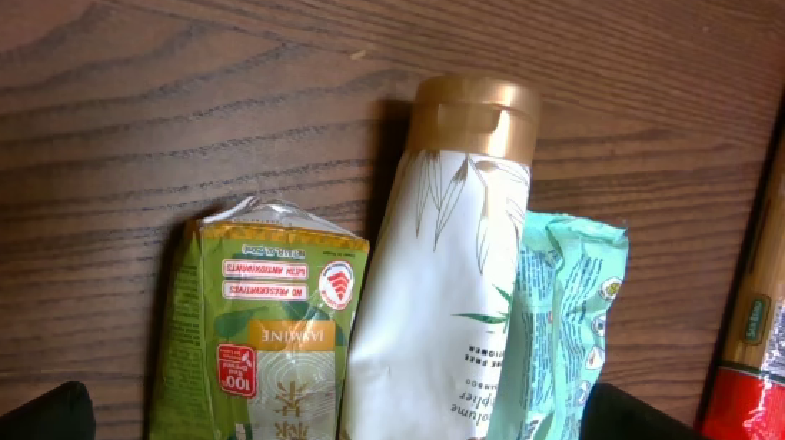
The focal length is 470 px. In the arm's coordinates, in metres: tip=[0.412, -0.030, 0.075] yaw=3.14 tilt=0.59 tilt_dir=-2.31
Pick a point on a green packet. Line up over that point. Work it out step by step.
Green packet: pixel (263, 373)
Where the gripper would land: (268, 360)
Gap right in the picture: about -0.001 m
Gap up in the picture: about -0.005 m
Picture right, in the arm's axes = (cos(yaw), sin(yaw)) = (cos(3.14), sin(3.14)) = (-1.000, 0.002)
Picture up, in the arm's axes = (-sin(yaw), cos(yaw)) = (-0.002, -1.000)
Move = gap right * picture right + gap up * picture up = -0.001 * (-1.000, 0.002) + (-0.005) * (-0.002, -1.000) = (0.001, 0.005) m
New position = tip + move = (0.412, -0.030) + (0.001, 0.005) = (0.413, -0.025) m
Length of the move = sqrt(0.001^2 + 0.005^2) = 0.005 m
Lined up before the move (within 0.02 m)? 0.005 < 0.02, so yes
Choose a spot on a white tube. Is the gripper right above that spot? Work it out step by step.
White tube: pixel (442, 302)
Where the gripper would land: (268, 360)
Gap right in the picture: about 0.064 m
Gap up in the picture: about 0.012 m
Picture right, in the arm's axes = (cos(yaw), sin(yaw)) = (cos(3.14), sin(3.14)) = (-1.000, 0.002)
Picture up, in the arm's axes = (-sin(yaw), cos(yaw)) = (-0.002, -1.000)
Move = gap right * picture right + gap up * picture up = 0.064 * (-1.000, 0.002) + 0.012 * (-0.002, -1.000) = (-0.064, -0.012) m
New position = tip + move = (0.412, -0.030) + (-0.064, -0.012) = (0.348, -0.042) m
Length of the move = sqrt((-0.064)^2 + (-0.012)^2) = 0.065 m
Lined up (within 0.02 m)? 0.065 >= 0.02, so no
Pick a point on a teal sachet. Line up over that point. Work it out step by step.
Teal sachet: pixel (564, 345)
Where the gripper would land: (268, 360)
Gap right in the picture: about 0.143 m
Gap up in the picture: about -0.014 m, after correcting for the viewing angle (in raw pixels, the point is above the landing spot)
Picture right, in the arm's axes = (cos(yaw), sin(yaw)) = (cos(3.14), sin(3.14)) = (-1.000, 0.002)
Picture up, in the arm's axes = (-sin(yaw), cos(yaw)) = (-0.002, -1.000)
Move = gap right * picture right + gap up * picture up = 0.143 * (-1.000, 0.002) + (-0.014) * (-0.002, -1.000) = (-0.143, 0.014) m
New position = tip + move = (0.412, -0.030) + (-0.143, 0.014) = (0.269, -0.016) m
Length of the move = sqrt((-0.143)^2 + 0.014^2) = 0.144 m
Lined up before the move (within 0.02 m)? 0.144 >= 0.02, so no
